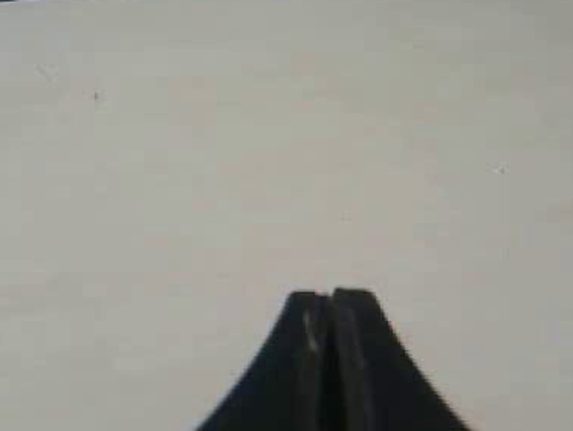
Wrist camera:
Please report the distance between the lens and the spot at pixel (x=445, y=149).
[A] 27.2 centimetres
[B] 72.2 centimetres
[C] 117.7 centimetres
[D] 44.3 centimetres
D
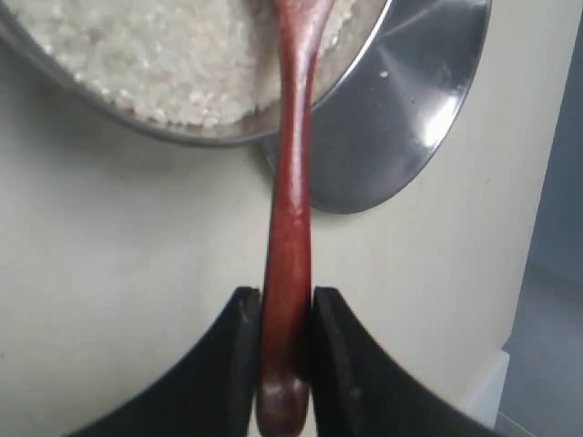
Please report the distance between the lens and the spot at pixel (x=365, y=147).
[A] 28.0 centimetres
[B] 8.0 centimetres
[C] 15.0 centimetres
A
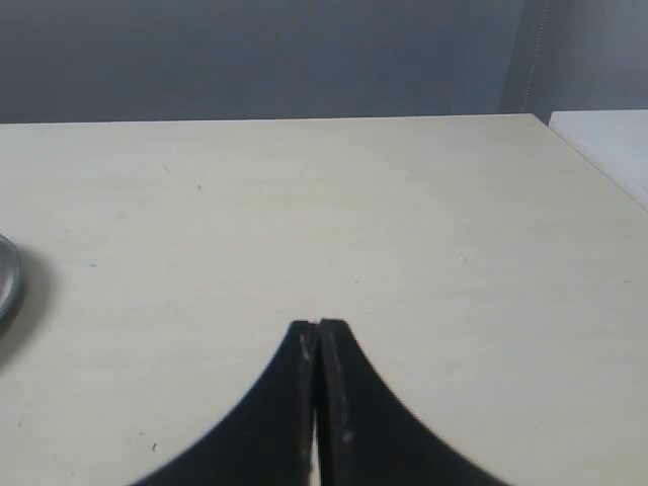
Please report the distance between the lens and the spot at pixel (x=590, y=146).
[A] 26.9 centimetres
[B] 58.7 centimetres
B
